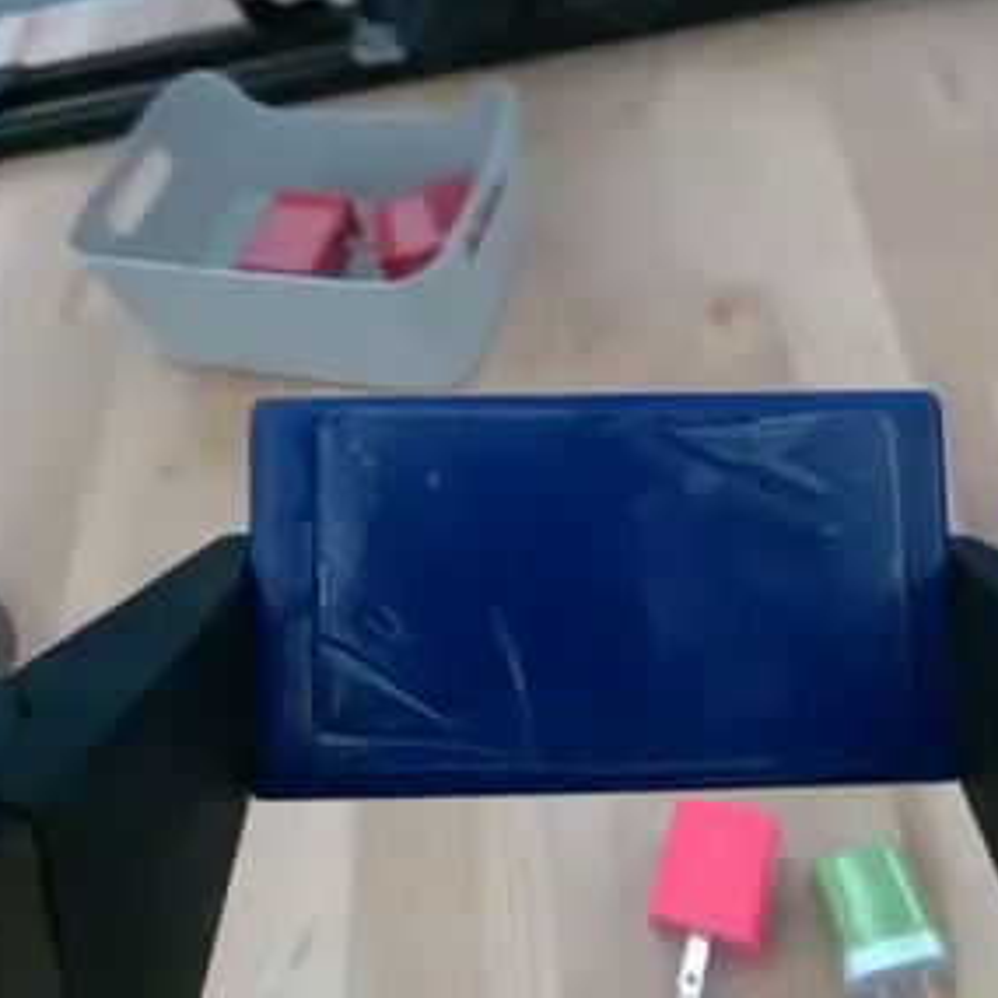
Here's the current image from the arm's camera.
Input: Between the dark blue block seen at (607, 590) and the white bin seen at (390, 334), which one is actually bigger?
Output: The white bin
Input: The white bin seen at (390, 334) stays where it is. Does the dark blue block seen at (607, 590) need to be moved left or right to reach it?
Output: Left
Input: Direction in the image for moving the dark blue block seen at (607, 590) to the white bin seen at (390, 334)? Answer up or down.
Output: Up
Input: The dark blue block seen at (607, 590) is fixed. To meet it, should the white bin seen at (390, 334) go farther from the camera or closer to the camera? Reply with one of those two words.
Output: Closer
